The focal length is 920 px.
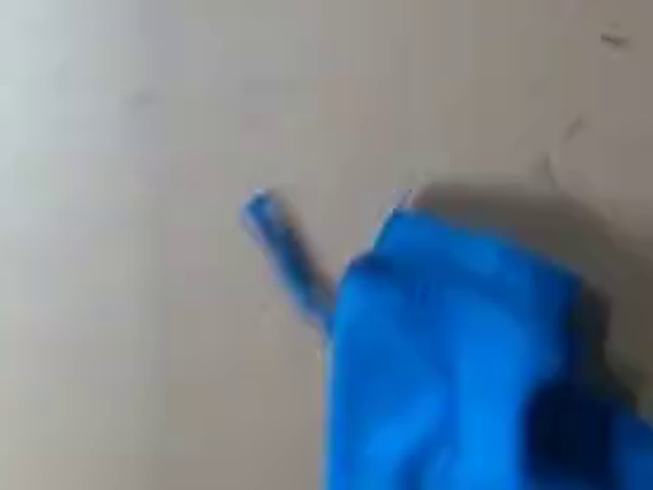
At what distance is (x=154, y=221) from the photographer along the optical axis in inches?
13.60

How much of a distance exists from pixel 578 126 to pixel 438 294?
0.07 m

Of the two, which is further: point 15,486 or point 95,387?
point 15,486

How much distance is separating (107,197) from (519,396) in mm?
167

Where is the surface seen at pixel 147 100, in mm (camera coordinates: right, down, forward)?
(-61, -50, 326)

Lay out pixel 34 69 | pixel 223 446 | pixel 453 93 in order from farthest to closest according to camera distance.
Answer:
pixel 223 446 > pixel 34 69 > pixel 453 93

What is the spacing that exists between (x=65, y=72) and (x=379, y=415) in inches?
6.31

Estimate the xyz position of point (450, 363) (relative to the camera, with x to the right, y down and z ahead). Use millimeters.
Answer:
(39, 37, 285)

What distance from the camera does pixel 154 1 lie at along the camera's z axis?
31.0 cm

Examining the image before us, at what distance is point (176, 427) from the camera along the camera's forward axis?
384mm

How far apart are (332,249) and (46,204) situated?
10.9 cm

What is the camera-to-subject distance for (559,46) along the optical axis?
0.28m

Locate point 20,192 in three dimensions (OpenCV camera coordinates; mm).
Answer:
(-112, -19, 353)

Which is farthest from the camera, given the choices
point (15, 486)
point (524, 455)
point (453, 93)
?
point (15, 486)

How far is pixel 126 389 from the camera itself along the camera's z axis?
38.1cm

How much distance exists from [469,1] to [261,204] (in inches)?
4.06

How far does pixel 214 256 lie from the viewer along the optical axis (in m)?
0.35

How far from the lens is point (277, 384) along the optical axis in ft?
1.19

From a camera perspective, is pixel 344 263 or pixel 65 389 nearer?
pixel 344 263

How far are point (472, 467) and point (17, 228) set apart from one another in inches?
7.62

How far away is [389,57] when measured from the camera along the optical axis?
29.9cm

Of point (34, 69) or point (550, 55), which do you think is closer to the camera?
point (550, 55)

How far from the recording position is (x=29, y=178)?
1.148 ft
